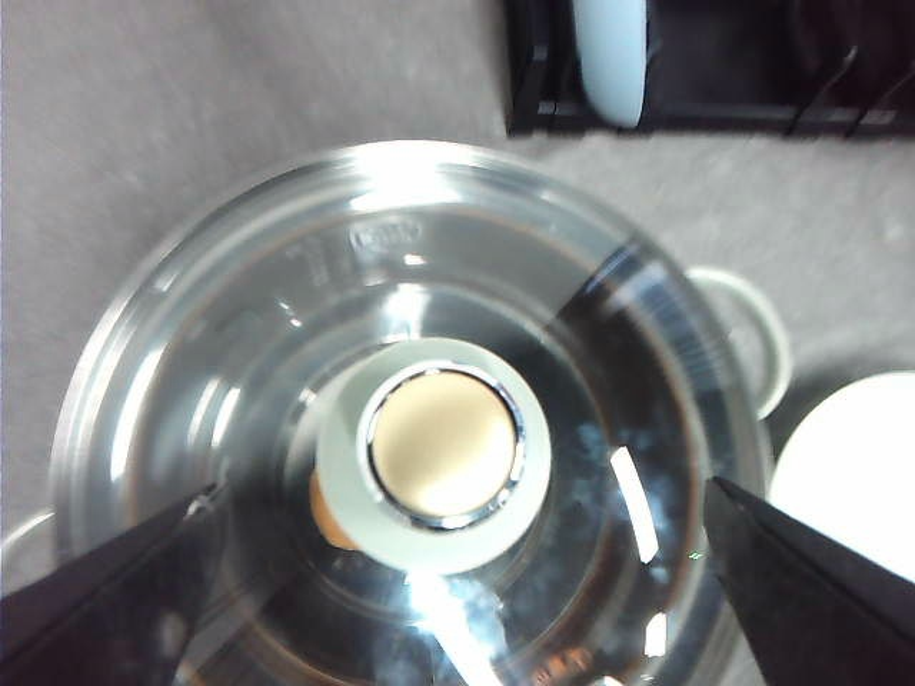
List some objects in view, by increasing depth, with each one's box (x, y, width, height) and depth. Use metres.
1. black dish rack: [505, 0, 410, 136], 0.387 m
2. white round plate: [769, 372, 146, 210], 0.389 m

